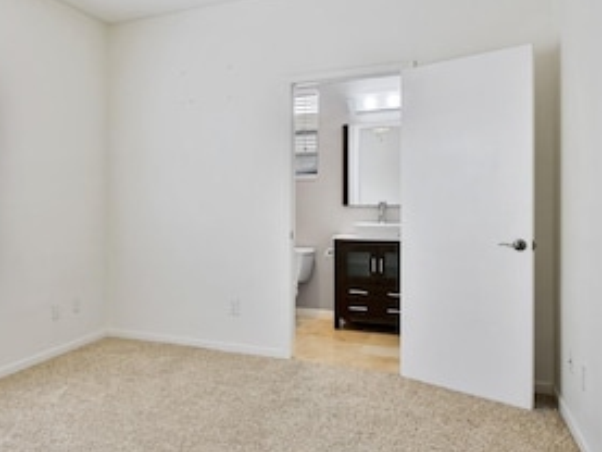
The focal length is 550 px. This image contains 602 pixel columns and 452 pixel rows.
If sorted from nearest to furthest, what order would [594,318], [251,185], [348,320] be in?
[594,318]
[251,185]
[348,320]

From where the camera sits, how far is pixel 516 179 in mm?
3538

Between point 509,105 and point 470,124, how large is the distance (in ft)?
0.74

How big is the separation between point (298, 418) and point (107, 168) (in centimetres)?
260

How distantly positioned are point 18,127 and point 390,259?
3286mm

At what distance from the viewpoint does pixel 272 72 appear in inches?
164

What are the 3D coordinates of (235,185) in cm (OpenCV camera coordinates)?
(-54, -31, 425)

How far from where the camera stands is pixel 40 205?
3643mm

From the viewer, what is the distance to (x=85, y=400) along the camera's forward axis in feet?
9.83

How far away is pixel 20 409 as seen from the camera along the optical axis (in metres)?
2.78

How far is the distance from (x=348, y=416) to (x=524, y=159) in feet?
5.66

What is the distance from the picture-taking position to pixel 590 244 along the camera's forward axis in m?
2.77

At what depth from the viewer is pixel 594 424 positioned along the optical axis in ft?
8.92

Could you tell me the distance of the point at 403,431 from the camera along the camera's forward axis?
302 cm

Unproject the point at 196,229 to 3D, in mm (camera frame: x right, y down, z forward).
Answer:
(-856, 25, 4330)

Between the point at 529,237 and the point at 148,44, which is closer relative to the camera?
the point at 529,237

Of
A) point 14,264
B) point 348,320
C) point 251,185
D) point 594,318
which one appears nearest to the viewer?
point 594,318

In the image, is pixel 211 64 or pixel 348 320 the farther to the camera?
pixel 348 320

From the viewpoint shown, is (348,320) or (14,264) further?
(348,320)

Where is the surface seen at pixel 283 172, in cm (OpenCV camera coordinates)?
(-17, -39, 417)

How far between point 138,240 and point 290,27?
80.0 inches

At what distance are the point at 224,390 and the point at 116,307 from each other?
5.11 ft

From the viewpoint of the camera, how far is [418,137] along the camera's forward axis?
387cm
